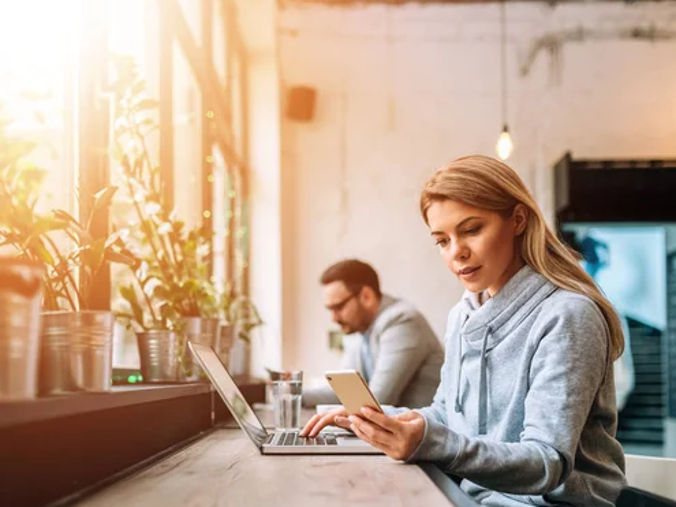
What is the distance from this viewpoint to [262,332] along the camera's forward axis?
592 centimetres

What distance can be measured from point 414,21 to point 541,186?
4.87 ft

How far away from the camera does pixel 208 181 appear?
4034 millimetres

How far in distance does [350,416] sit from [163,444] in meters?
0.49

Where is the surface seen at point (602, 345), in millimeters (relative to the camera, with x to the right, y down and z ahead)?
(508, 175, 1682)

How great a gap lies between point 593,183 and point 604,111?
78 centimetres

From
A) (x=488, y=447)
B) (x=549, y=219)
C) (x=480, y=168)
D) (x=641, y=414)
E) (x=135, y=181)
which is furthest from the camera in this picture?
(x=641, y=414)

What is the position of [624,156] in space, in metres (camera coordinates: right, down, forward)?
(1.99, -0.67, 6.10)

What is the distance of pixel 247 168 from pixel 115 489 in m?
4.89

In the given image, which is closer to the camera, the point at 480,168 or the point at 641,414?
the point at 480,168

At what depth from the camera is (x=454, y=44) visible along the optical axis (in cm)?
625

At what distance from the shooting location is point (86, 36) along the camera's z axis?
2.07 meters

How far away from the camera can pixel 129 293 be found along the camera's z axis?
2279 mm

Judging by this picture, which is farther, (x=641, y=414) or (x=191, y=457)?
(x=641, y=414)

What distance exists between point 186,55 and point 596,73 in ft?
11.4

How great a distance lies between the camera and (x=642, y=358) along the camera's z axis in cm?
864

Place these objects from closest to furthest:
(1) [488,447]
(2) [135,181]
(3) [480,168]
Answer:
(1) [488,447], (3) [480,168], (2) [135,181]

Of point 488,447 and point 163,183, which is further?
point 163,183

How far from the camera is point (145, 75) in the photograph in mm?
2983

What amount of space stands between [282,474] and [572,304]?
650mm

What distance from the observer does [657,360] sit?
8584 millimetres

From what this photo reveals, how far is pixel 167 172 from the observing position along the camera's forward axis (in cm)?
302

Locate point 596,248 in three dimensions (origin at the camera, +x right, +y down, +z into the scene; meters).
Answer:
(2.00, -0.04, 6.80)
